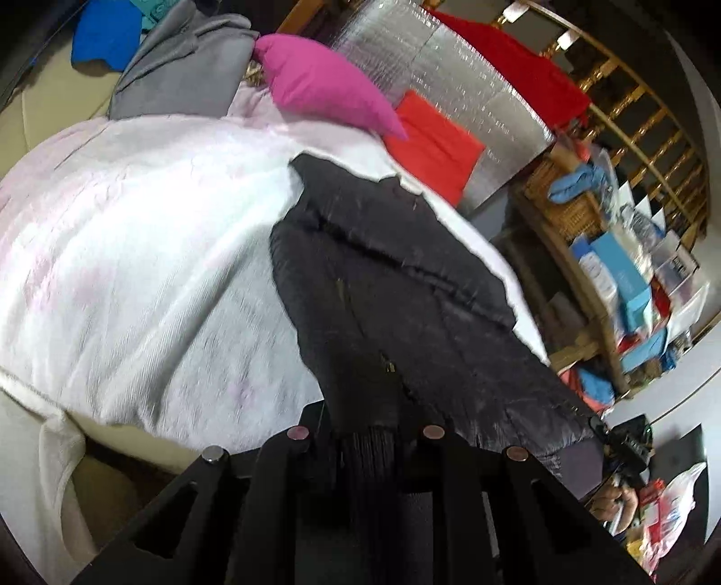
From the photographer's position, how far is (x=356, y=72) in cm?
47.3

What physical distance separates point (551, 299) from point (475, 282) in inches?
35.19

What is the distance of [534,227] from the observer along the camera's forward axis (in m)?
0.932

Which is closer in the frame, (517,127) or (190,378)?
(190,378)

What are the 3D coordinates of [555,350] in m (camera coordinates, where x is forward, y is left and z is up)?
(0.875, -0.760, -0.161)

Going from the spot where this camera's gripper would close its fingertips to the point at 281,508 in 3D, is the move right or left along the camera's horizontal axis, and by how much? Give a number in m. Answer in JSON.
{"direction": "left", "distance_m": 0.018}

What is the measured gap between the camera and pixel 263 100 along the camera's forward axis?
47.4 cm

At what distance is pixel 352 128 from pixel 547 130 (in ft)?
3.002

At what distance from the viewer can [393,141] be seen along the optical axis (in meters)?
0.835

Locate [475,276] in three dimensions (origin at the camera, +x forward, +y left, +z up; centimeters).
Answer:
(43.8, -19.6, 5.5)

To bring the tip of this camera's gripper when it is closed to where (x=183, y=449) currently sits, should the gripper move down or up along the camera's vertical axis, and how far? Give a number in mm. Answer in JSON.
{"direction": "down", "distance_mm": 69}

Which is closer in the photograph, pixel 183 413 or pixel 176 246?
pixel 183 413

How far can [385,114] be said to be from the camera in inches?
21.34

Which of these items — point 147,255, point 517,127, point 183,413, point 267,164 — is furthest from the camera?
point 517,127

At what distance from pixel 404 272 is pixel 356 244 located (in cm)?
8.3

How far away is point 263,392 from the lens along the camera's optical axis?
20.9cm

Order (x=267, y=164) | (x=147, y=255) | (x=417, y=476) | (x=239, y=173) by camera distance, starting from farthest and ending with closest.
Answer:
(x=267, y=164), (x=239, y=173), (x=147, y=255), (x=417, y=476)

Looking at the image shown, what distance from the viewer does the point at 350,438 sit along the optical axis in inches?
3.21

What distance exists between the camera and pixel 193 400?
0.575ft

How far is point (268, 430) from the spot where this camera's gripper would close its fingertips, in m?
0.113

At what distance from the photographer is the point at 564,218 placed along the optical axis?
30.17 inches

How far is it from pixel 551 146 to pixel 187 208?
1.341m

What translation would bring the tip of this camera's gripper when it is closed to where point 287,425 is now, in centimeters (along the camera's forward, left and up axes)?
(7.6, 5.8, -6.0)

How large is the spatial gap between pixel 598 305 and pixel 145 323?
1.002 meters

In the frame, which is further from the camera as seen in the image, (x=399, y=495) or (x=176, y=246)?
(x=176, y=246)

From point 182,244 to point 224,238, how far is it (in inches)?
1.83

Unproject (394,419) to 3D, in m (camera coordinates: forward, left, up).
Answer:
(0.087, -0.012, -0.037)
